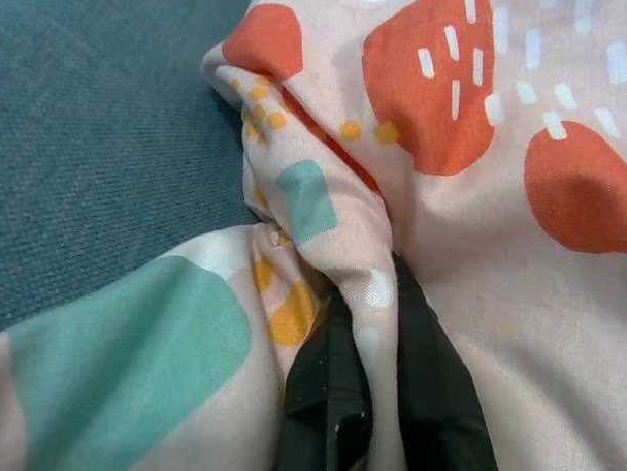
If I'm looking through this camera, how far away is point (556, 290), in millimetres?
About 76 mm
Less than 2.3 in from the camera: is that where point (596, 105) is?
No
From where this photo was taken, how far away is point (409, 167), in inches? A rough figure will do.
About 3 in
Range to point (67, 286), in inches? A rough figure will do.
About 4 in
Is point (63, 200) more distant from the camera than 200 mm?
No
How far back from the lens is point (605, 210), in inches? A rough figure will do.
About 3 in
